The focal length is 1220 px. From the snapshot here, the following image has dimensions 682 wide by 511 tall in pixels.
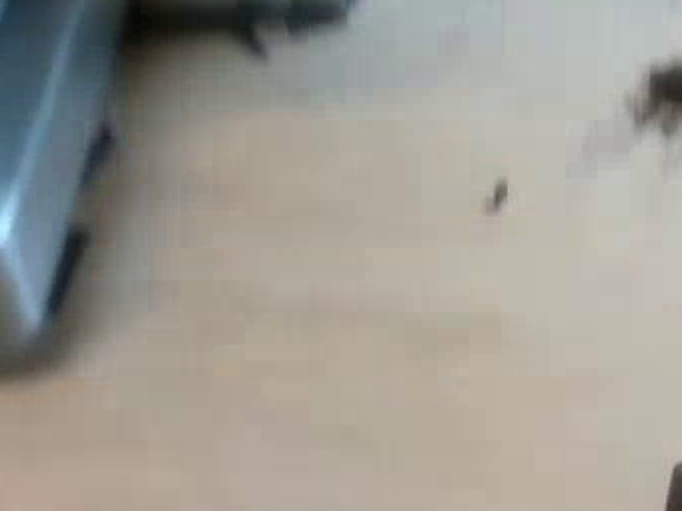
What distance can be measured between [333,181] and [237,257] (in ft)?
0.141

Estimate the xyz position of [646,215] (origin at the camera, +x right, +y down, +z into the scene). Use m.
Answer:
(0.094, -0.012, 0.379)

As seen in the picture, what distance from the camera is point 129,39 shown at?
46.8cm

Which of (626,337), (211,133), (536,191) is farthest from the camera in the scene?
(211,133)

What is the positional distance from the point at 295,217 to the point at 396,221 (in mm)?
33

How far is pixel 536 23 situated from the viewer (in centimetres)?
44.7

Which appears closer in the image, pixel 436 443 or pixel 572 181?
pixel 436 443

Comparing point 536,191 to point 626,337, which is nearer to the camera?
point 626,337

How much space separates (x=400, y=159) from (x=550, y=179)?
1.98 inches

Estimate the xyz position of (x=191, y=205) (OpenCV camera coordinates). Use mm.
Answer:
(-50, -17, 409)

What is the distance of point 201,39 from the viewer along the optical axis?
465 millimetres

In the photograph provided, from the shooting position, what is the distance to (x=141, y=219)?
40.8cm

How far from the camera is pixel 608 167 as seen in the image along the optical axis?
0.395 meters

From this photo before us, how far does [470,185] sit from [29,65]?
0.143 metres

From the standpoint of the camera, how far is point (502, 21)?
0.450m

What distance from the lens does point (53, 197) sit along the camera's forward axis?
0.370 metres

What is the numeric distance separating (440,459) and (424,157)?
118mm

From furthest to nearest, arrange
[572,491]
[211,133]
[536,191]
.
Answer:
[211,133] → [536,191] → [572,491]

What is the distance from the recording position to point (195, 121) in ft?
1.432

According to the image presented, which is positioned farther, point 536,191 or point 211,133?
point 211,133

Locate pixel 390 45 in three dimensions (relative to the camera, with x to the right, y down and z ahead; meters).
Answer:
(0.018, -0.076, 0.450)

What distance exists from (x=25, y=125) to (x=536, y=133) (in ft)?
0.539

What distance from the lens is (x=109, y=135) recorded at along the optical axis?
42.9cm
